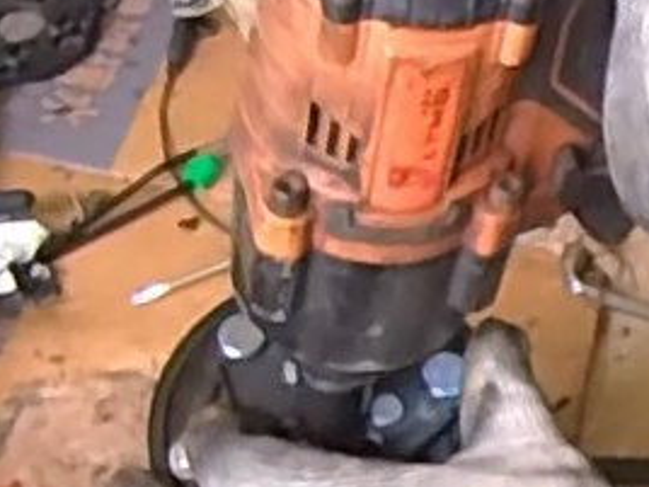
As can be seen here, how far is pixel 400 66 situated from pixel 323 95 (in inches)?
0.91

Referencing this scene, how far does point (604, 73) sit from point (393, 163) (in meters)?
0.057

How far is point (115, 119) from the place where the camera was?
31.96 inches

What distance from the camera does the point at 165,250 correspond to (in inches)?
29.74

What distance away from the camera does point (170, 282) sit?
0.742 m

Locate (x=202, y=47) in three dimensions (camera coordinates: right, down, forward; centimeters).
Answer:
(-6.8, -11.0, 82.8)

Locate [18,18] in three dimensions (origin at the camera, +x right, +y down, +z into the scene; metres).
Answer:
(-0.176, -0.129, 0.850)

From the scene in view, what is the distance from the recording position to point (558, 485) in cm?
41.6

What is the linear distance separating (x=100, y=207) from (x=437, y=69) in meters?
0.462

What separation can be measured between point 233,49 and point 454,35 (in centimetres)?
51.4

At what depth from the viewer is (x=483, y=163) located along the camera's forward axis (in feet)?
1.186

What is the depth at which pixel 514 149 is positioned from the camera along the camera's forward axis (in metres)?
0.371

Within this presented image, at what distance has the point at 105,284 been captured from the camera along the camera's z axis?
74.4cm

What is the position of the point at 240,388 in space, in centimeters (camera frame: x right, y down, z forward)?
(-2.7, 4.7, 48.4)

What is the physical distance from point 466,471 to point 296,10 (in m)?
0.156

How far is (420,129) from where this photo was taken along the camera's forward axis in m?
0.338

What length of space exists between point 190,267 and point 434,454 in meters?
0.298

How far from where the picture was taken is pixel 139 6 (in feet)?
2.838
